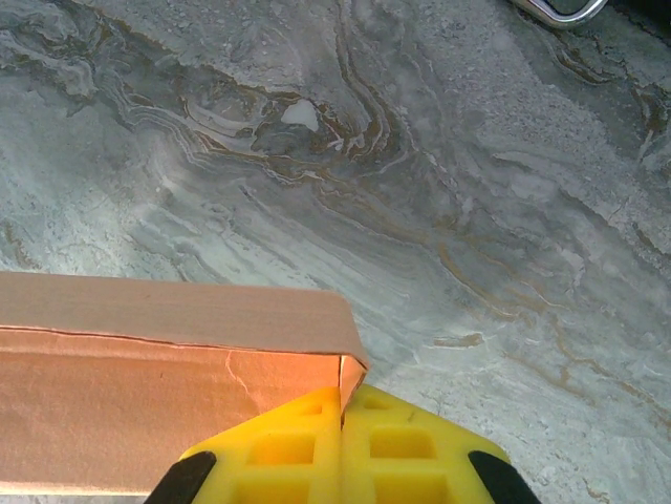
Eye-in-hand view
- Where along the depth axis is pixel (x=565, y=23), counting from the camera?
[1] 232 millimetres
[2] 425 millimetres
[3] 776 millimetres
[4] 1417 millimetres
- 1
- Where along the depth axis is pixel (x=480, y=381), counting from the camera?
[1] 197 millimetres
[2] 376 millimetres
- 1
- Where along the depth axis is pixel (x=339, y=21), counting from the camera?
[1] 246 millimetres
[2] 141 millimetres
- 1
